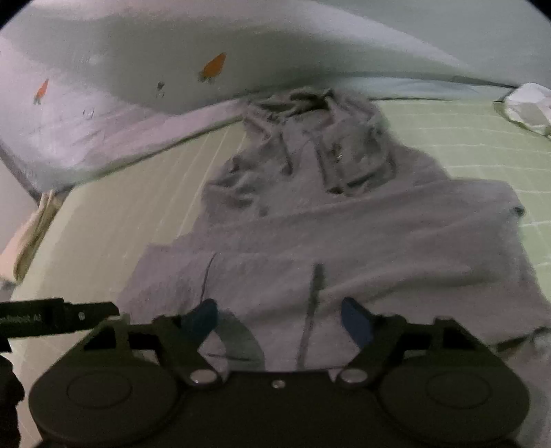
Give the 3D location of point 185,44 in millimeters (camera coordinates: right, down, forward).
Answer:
(-154, -315, 314)

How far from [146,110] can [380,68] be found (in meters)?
0.450

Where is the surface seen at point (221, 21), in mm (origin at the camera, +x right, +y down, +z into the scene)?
(-87, -328, 282)

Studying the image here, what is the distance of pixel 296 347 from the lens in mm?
149

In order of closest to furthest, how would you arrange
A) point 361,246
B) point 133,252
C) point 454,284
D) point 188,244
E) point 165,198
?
point 454,284
point 361,246
point 188,244
point 133,252
point 165,198

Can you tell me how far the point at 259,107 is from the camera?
1.253ft

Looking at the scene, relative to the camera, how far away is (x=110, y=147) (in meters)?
0.451

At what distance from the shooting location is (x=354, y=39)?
298 mm

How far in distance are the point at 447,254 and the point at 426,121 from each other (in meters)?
0.268

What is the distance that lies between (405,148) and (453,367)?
0.253 meters

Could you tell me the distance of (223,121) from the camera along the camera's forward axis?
43.3 cm

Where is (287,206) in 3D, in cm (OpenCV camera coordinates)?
(0.7, -3.0, 24.2)

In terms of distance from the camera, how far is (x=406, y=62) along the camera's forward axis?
318 mm

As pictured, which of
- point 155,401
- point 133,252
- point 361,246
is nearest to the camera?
point 155,401

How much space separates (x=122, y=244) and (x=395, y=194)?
12.71 inches

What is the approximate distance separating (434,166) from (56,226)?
69.0 cm

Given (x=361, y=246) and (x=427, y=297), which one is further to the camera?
(x=361, y=246)

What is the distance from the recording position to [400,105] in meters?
0.359

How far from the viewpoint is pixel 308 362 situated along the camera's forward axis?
5.59 inches

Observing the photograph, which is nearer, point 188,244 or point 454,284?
point 454,284

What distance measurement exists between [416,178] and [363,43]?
0.856 ft

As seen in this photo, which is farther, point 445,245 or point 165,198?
point 165,198

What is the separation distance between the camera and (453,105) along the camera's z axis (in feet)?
1.091
